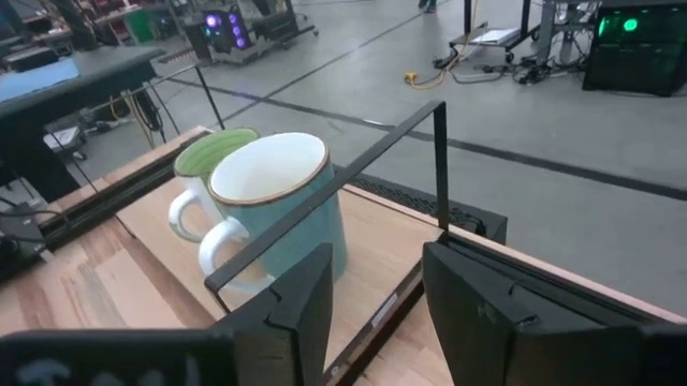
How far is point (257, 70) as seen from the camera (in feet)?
13.608

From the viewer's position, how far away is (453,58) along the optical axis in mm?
3124

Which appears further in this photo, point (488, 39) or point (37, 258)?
point (488, 39)

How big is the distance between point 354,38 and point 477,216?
4.128m

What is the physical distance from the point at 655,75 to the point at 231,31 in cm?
424.2

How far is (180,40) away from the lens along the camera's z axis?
16.497ft

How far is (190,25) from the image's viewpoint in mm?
4546

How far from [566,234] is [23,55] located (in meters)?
2.047

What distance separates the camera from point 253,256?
0.551ft

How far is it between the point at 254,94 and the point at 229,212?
349.6 cm

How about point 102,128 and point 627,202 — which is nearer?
point 627,202

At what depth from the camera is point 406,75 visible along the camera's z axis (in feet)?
10.039

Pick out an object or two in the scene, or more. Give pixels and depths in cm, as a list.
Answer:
- white mug (273, 204): 23.7 cm

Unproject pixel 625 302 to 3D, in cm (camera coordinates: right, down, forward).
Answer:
(23.0, 8.9, 28.2)

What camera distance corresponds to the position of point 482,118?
2.261m

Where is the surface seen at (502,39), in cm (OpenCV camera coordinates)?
(132.6, -131.7, 290.3)

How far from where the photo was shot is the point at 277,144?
11.86 inches

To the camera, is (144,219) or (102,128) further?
(102,128)
